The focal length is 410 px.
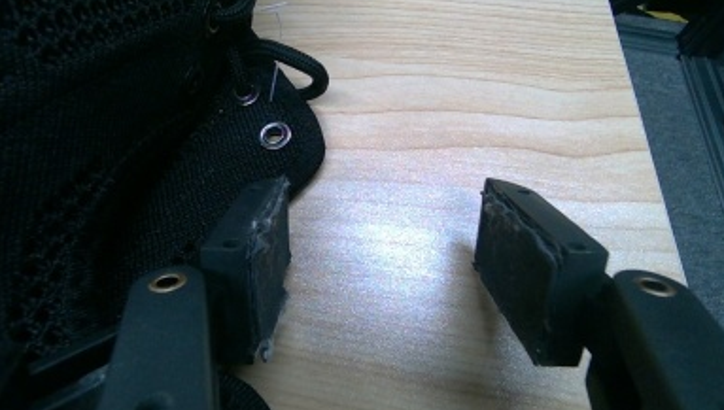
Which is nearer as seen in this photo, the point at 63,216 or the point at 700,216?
the point at 63,216

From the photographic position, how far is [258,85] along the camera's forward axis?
12.6 cm

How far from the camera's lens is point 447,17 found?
15.5 centimetres

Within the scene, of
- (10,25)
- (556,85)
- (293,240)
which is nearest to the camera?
(10,25)

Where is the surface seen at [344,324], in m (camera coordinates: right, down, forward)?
(-0.004, 0.030, 0.103)

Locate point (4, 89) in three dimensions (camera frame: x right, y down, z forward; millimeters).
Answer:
(-56, -18, 62)

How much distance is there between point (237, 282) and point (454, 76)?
4.20 inches

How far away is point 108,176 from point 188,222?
24 mm

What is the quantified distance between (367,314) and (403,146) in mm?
52

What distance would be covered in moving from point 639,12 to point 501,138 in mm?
1087

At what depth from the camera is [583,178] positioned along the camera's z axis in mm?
123

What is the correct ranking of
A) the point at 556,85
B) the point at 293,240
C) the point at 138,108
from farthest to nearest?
the point at 556,85
the point at 293,240
the point at 138,108

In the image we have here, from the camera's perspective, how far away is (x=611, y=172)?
0.12 meters

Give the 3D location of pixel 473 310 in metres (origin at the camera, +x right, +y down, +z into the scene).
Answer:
(0.028, 0.027, 0.106)

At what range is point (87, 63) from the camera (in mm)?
75

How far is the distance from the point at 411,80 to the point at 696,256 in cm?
76.8

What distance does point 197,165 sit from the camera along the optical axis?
0.11 meters

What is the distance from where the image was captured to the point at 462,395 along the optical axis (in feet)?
0.32

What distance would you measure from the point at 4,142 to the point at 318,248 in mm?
70

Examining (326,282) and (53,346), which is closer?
(53,346)

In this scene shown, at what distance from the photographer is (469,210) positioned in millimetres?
118

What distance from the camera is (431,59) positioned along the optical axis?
14.5 centimetres
